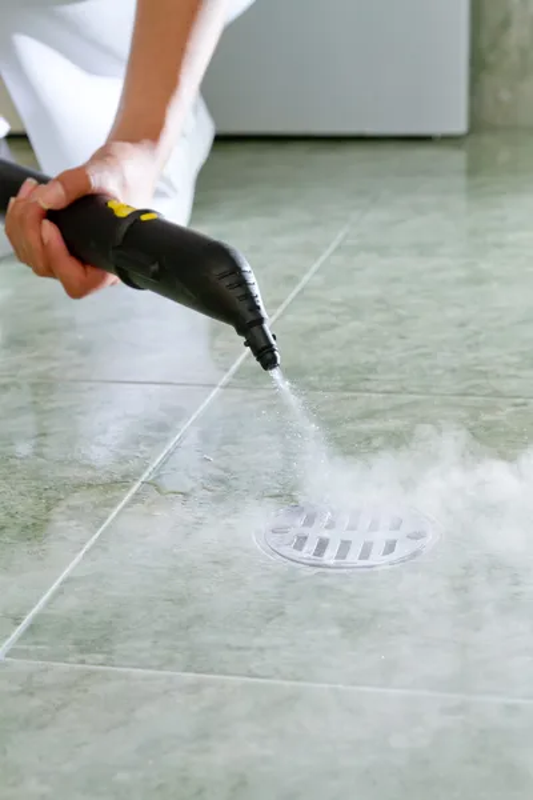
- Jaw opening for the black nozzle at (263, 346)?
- 0.02 m
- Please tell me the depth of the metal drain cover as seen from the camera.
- 1.69 m
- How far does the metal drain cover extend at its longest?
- 0.14 m
